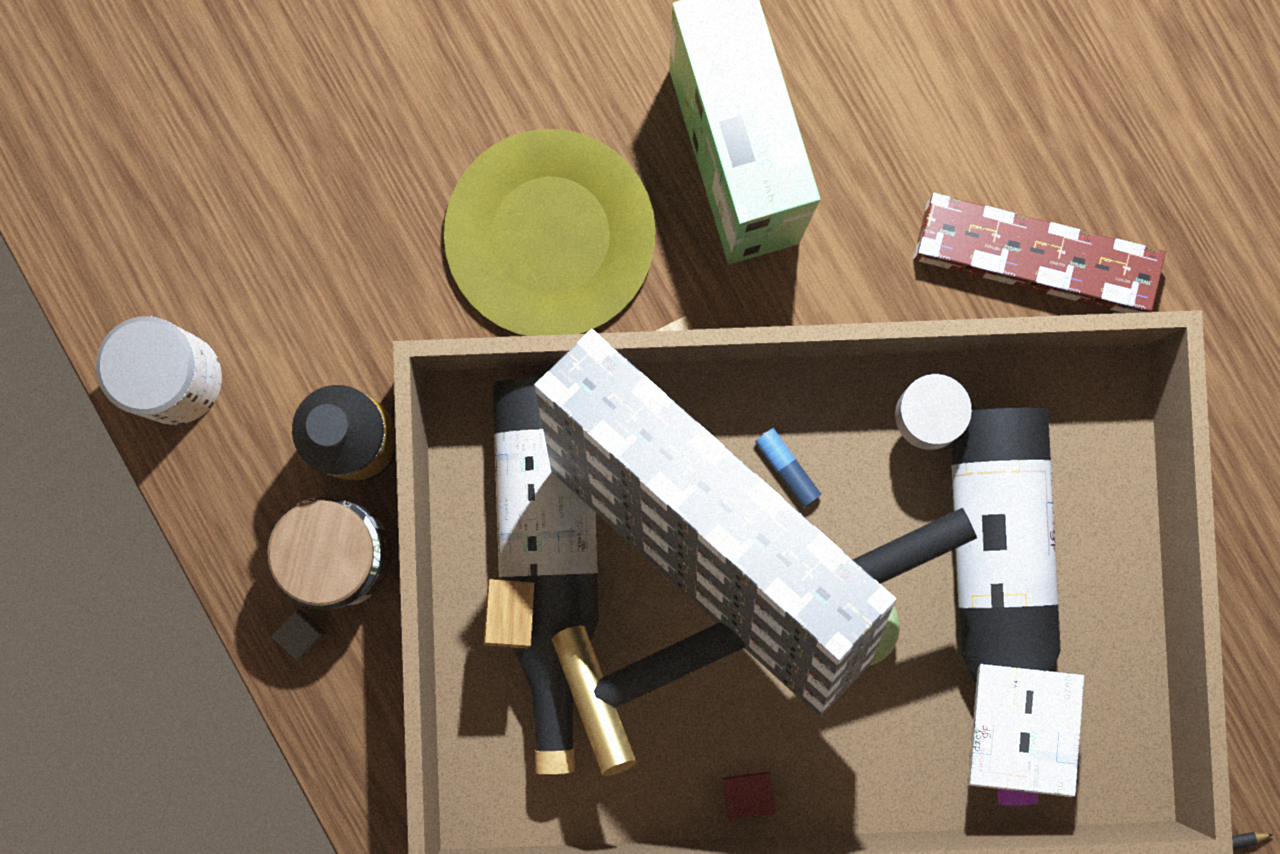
<question>Determine whether the bottle near (344, 433) is positioned at a distance of less than 3.1 ft from the camera. Reply YES or NO.</question>
<answer>NO.</answer>
<question>Please estimate how far the jar near (328, 553) lies from the box near (710, 523). (Unit: feet)</question>
<answer>Approx. 1.1 ft.</answer>
<question>Work out how far the cylinder near (933, 412) is from the camera's viewpoint. (Unit: feet)</question>
<answer>Approx. 5.2 ft.</answer>
<question>How far is the jar near (328, 553) from where the picture was taken? (Unit: feet)</question>
<answer>Approx. 5.2 ft.</answer>
